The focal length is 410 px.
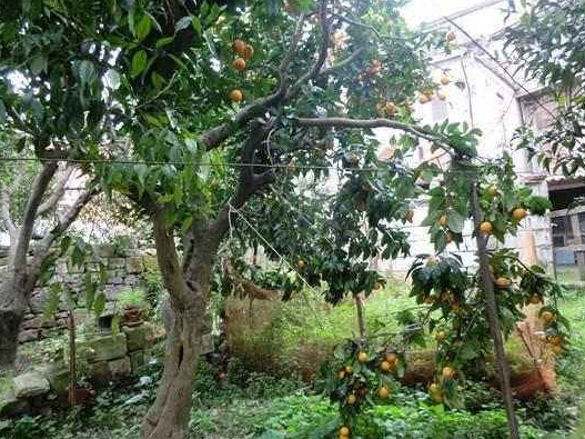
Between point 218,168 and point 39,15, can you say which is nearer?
point 39,15

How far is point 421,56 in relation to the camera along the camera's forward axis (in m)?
2.53

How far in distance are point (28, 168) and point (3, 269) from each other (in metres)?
1.48

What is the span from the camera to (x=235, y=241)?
12.4ft

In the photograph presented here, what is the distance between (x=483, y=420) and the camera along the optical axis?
276cm

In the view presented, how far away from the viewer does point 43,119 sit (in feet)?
3.59

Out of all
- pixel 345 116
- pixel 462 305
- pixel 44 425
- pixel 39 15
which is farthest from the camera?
pixel 44 425

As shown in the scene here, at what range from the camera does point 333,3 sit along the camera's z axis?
227cm

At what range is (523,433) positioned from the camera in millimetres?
2681

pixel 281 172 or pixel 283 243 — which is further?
pixel 283 243

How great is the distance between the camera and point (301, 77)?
7.99ft

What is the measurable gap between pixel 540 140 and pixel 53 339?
6.43 m

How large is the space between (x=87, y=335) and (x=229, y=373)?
1601 millimetres

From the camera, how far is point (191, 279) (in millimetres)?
2302

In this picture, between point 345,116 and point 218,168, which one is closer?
point 218,168

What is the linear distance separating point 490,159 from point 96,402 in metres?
4.08

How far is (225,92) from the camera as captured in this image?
67.2 inches

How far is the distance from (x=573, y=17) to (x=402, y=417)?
2453mm

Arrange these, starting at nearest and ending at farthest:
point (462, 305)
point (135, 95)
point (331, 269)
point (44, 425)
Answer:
point (135, 95) → point (462, 305) → point (331, 269) → point (44, 425)

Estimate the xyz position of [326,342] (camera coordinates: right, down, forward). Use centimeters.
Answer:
(36, 128, 430)

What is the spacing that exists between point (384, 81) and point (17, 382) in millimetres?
3956

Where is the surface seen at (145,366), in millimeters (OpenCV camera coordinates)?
(-1613, 1613, 4548)

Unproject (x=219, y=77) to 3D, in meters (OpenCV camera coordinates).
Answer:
(-0.28, -0.54, 1.58)
